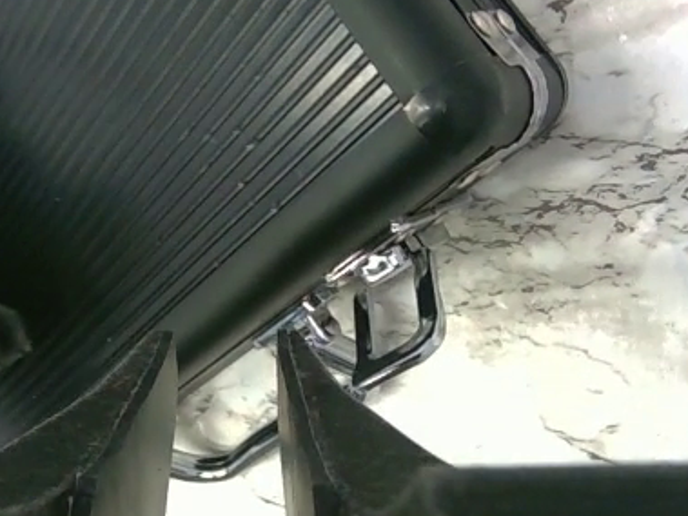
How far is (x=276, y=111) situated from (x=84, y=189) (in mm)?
73

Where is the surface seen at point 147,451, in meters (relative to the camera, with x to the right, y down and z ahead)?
(-0.029, 0.029, 0.103)

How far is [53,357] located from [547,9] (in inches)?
7.03

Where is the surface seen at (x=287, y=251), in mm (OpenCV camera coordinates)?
(-13, -1, 165)

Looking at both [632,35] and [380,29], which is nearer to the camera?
[380,29]

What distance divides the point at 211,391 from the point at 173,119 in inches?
5.58

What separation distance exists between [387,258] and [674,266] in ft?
0.23

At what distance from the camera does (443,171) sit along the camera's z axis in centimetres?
14.8

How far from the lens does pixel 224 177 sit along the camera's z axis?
0.551 ft

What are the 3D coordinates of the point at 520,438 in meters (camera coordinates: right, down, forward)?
(0.051, 0.053, 0.216)

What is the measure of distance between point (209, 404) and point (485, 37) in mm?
189

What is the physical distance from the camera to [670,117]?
0.576ft

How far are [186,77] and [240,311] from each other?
60 millimetres

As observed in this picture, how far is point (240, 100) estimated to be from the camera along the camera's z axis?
0.16m

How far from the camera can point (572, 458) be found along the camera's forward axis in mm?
209

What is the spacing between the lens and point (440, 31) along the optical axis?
0.14 meters

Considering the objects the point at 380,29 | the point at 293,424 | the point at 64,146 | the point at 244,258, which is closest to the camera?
the point at 293,424

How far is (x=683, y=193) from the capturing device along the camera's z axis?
17.8 centimetres

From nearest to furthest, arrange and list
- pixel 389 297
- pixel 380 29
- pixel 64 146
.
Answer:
pixel 380 29 → pixel 64 146 → pixel 389 297

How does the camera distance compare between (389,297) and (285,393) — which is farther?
(389,297)

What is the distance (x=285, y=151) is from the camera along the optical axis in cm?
15.7

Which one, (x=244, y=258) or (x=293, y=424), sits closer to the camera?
(x=293, y=424)

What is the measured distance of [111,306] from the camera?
7.98 inches
